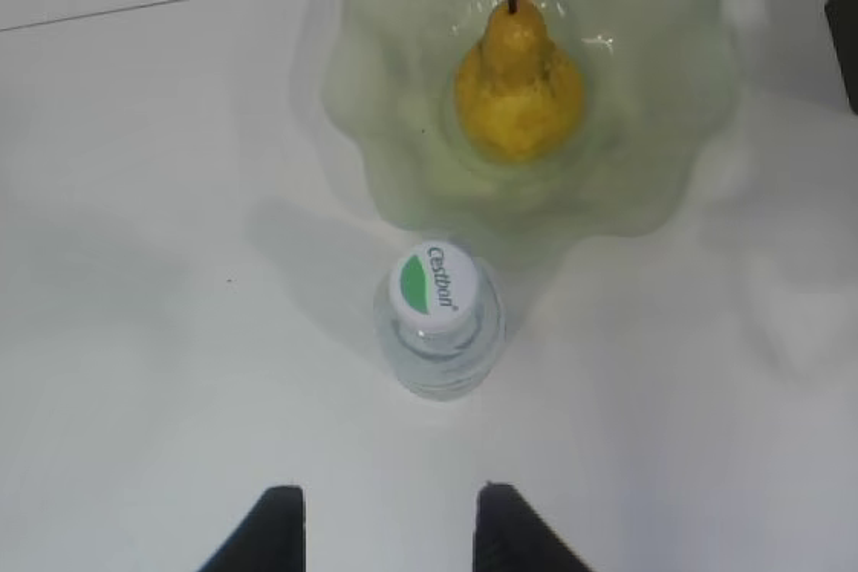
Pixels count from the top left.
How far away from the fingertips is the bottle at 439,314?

About 14.9 centimeters.

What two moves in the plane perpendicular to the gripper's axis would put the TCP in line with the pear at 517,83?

Right by 7.0 centimeters, then up by 5.7 centimeters.

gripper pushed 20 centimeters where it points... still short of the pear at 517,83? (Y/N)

Y.

